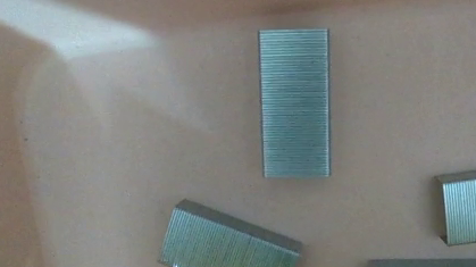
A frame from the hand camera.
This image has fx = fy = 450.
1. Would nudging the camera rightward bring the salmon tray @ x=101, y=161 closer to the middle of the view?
no
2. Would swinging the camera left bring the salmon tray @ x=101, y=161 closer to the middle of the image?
yes
